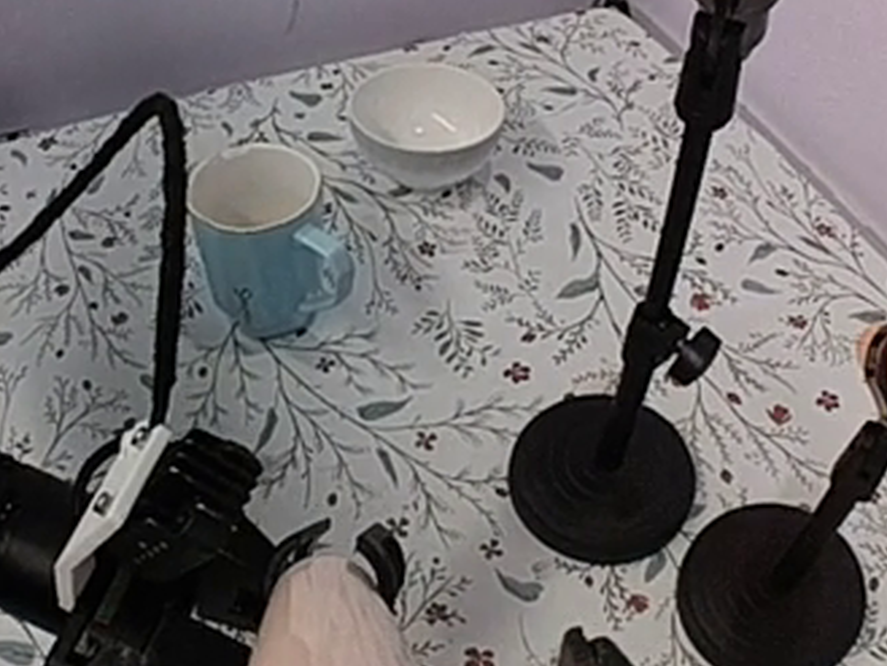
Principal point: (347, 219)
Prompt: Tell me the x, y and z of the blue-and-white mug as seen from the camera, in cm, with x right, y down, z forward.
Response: (-4.0, 3.2, 55.0)

